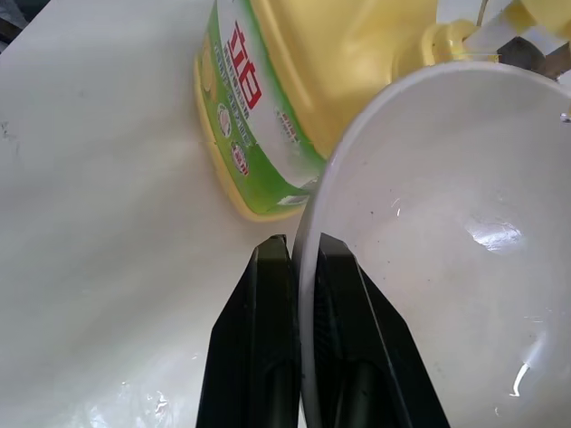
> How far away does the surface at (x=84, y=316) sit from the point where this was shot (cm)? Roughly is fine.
I'd say 22 centimeters.
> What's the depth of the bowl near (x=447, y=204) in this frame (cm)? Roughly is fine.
I'd say 14 centimeters.
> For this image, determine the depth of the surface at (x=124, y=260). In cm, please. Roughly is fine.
Its depth is about 24 centimeters.
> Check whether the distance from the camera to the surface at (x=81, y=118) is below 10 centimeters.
No.
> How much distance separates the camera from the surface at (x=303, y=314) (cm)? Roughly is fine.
I'd say 7 centimeters.
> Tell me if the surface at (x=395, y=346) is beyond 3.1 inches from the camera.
No.
